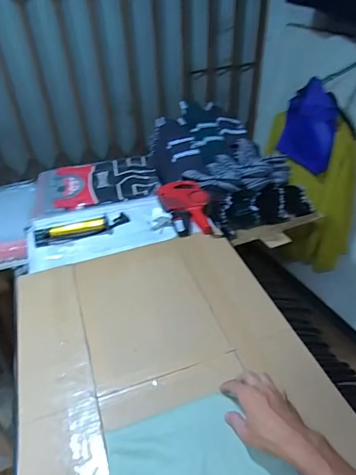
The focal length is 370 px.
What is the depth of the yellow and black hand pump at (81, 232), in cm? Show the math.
Edges: (34, 240), (129, 219)
True size ~ 25.6 cm
Apparent size = sqrt((129 - 34)**2 + (240 - 219)**2) = 97 px
Depth = focal length * true size / apparent size = 370 * 25.6 / 97 = 97.6 cm
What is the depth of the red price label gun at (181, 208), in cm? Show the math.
Edges: (157, 196), (209, 196)
True size ~ 14.4 cm
Apparent size = 209 - 157 = 52 px
Depth = focal length * true size / apparent size = 370 * 14.4 / 52 = 102.5 cm
